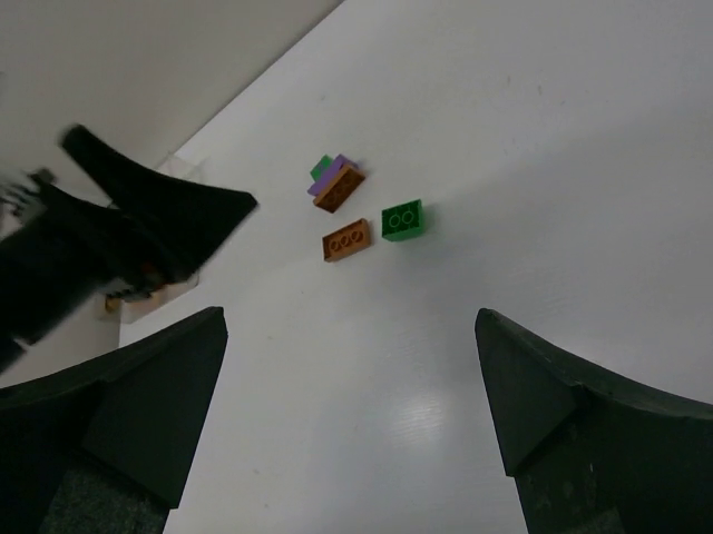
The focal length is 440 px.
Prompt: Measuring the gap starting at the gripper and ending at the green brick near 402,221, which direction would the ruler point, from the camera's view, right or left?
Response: right

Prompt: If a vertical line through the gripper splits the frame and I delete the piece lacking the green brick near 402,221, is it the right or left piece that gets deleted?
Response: left

